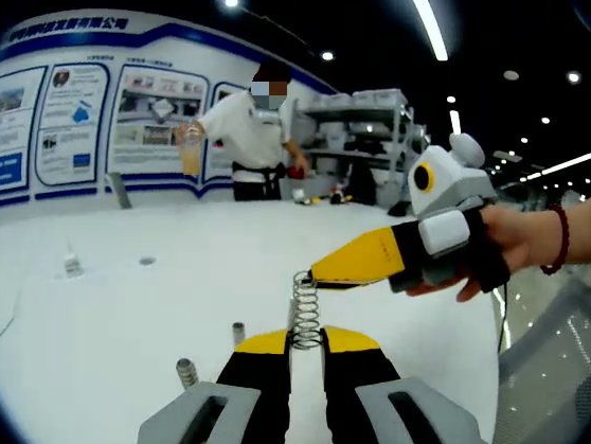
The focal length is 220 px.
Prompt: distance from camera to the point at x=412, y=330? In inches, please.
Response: 10.8 inches

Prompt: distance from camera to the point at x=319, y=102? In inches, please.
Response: 104.7 inches

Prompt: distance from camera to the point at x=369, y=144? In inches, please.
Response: 88.0 inches

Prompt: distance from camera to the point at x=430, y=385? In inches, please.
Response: 6.6 inches

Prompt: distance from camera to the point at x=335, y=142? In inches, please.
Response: 104.0 inches

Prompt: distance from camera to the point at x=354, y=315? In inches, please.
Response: 12.4 inches

